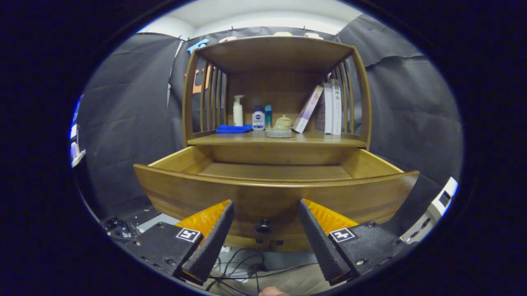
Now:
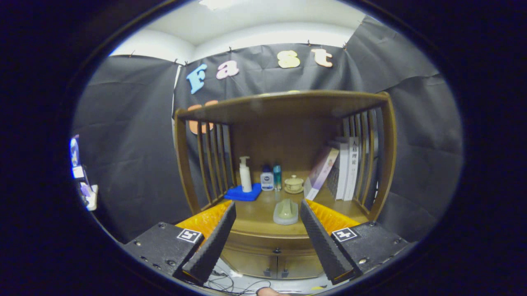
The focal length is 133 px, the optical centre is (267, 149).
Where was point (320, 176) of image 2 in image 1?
[308, 107]
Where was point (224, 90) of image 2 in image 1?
hidden
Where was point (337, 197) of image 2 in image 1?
[326, 131]
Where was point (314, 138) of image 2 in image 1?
[302, 87]
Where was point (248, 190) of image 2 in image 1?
[240, 125]
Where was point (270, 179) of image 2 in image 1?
[261, 118]
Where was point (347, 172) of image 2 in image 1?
[332, 108]
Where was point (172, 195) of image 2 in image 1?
[159, 156]
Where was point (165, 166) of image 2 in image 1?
[156, 125]
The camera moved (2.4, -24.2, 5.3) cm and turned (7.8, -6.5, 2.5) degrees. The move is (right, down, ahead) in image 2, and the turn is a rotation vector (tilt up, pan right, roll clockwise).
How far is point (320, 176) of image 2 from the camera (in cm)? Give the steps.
Match in image 1: (308, 107)
Lens distortion: too large to triangulate
Estimated depth ≈ 43.1 cm
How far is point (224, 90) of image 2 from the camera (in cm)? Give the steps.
Match in image 1: hidden, so can't triangulate
Estimated depth ≈ 98.7 cm
